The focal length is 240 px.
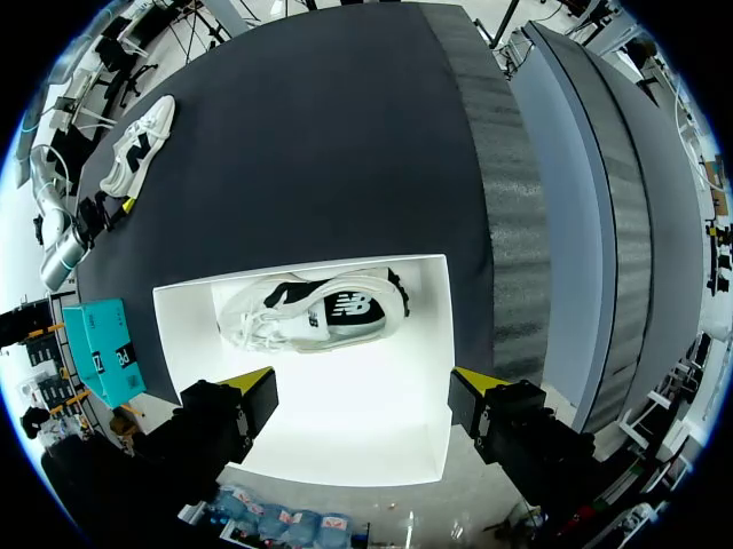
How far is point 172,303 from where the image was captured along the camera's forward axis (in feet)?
0.919

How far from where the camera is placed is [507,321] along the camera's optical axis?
0.348m

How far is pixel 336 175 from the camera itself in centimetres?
34.7

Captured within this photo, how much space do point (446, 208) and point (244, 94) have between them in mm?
461

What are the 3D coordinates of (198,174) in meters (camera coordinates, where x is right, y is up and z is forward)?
(-0.331, 0.212, 0.366)

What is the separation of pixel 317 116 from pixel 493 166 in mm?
304

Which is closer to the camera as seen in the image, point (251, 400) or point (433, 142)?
point (251, 400)

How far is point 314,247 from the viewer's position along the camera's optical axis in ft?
1.183

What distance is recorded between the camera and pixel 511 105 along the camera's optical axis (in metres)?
0.303

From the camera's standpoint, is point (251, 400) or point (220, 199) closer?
point (251, 400)

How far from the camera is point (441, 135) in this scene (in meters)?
0.325

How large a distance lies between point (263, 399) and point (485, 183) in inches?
15.45

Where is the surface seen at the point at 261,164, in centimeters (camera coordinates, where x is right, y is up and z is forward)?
(-17.6, 20.0, 35.4)

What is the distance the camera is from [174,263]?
0.390m

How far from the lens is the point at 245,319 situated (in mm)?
304

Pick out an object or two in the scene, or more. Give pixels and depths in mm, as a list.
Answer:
- white box (343, 400): 378 mm

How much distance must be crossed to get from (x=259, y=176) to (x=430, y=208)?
0.935ft
